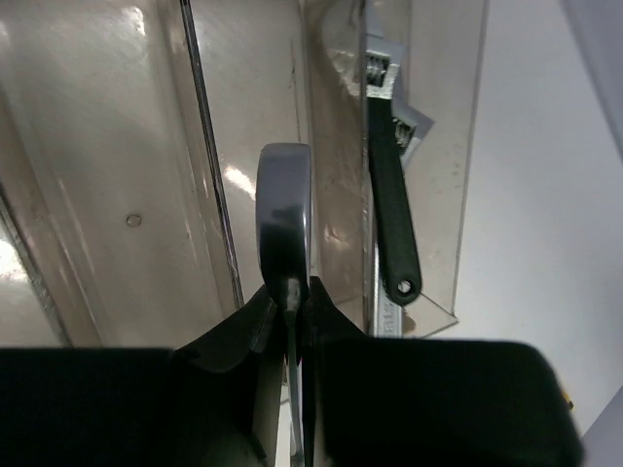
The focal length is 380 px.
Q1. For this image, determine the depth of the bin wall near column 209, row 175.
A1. 22.4 cm

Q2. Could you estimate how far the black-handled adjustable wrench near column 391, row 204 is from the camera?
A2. 22.7 cm

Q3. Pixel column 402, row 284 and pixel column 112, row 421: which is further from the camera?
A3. pixel column 402, row 284

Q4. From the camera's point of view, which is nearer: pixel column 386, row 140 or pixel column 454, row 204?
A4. pixel column 386, row 140

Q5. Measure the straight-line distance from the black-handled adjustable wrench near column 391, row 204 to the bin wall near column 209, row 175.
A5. 10.9 cm

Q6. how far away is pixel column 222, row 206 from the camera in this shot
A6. 23.5 cm

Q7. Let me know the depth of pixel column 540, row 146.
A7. 35.5 cm

